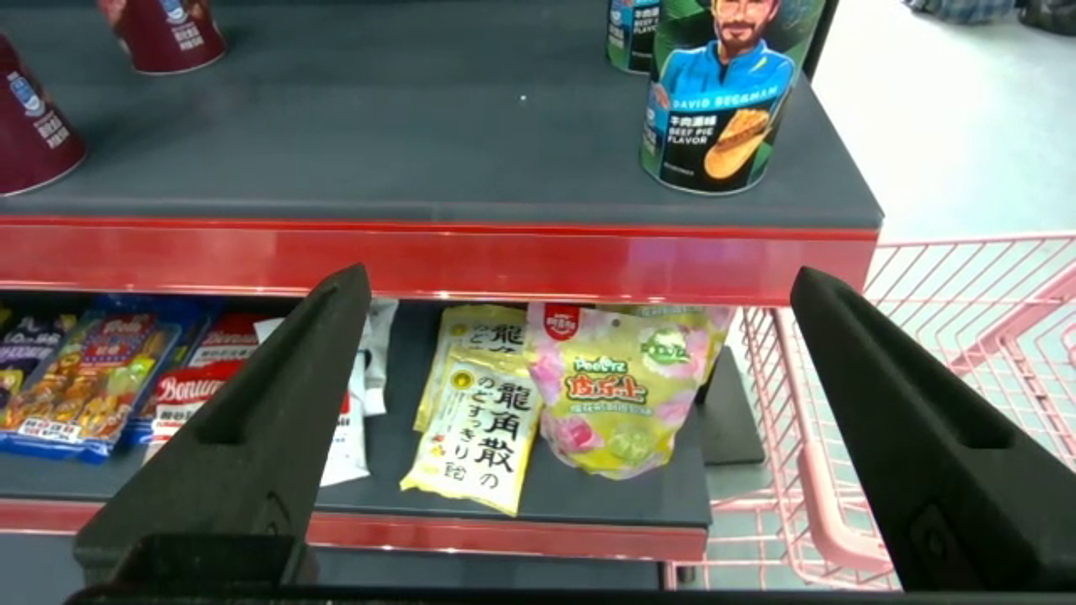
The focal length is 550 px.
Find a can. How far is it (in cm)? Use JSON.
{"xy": [730, 42], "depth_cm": 22.3}
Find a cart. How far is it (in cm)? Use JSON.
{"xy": [1011, 336], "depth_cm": 63.6}
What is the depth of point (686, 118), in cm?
25.1
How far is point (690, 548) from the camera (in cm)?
59.0
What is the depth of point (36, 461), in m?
0.64
